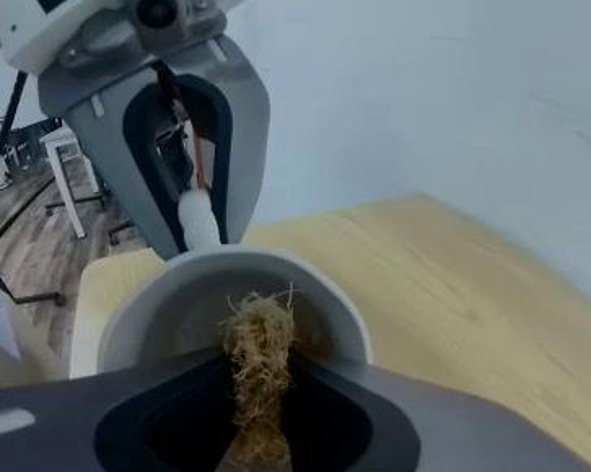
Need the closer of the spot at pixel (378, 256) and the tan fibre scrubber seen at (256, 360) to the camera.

the tan fibre scrubber seen at (256, 360)

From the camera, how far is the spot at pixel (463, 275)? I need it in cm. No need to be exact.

29 centimeters

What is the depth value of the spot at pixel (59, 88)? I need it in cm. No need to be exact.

8 centimeters

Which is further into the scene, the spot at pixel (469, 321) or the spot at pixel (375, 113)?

the spot at pixel (375, 113)

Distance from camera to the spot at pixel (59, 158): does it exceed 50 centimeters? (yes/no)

yes

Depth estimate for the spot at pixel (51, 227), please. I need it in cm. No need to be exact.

130 centimeters

